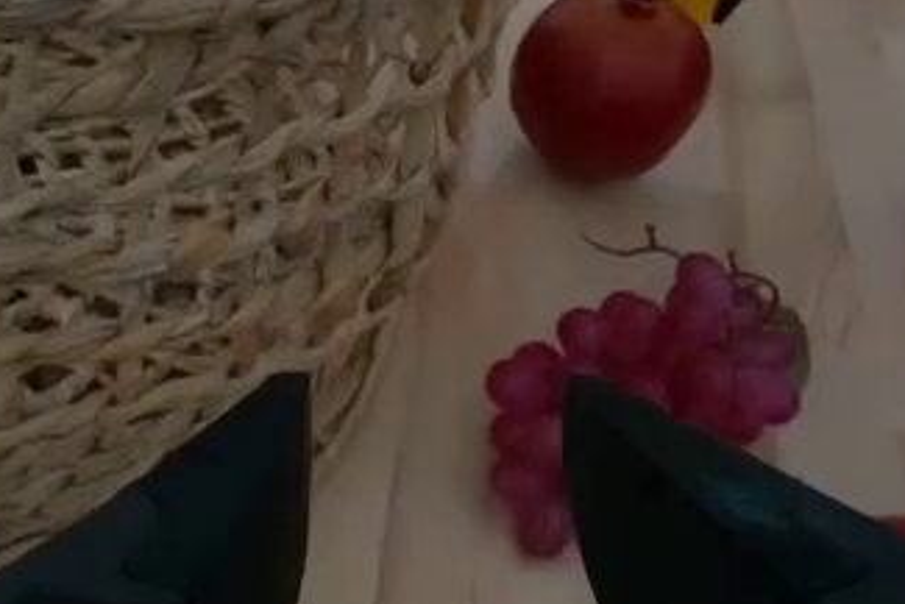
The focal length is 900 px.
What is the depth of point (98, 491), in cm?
22.5
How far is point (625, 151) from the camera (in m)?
0.37
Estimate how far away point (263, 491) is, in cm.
7.5
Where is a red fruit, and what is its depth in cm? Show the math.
Pixel: (614, 65)
Endpoints: (538, 150), (680, 8)
Apparent span = sqrt((680 - 538)^2 + (150 - 8)^2) = 201 px
Physical span ≈ 8.0 cm
Depth = focal length * physical span / apparent span = 900 * 8.0 / 201 = 35.8 cm
